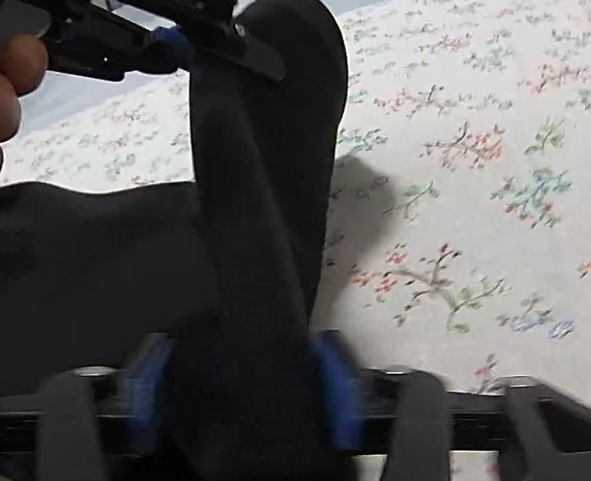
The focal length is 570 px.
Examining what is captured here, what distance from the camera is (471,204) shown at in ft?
0.970

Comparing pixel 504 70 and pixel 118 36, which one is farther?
pixel 504 70

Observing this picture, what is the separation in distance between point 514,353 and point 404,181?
0.518 feet

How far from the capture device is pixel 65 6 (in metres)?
0.186

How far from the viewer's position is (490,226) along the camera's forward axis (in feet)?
0.906

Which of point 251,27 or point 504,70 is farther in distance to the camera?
point 504,70

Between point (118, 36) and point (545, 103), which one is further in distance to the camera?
point (545, 103)

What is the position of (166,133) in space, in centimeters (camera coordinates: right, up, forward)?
(-13.7, 11.3, 59.2)

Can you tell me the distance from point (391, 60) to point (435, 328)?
0.351m

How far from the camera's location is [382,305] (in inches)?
10.33

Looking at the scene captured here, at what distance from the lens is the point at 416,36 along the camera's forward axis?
555 millimetres

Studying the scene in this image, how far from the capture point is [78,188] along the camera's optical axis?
56.7 cm

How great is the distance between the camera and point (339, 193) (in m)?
0.363

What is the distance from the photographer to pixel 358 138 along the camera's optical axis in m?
0.415

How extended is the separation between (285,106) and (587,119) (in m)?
0.192

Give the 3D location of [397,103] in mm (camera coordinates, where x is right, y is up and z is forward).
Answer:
(81, 106, 438)

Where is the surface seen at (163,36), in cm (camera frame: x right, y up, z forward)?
(-5.8, 9.1, 24.1)

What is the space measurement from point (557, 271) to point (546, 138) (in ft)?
0.389

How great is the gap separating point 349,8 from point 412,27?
9.25 inches

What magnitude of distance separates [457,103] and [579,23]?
0.539 feet

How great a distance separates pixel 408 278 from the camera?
270mm
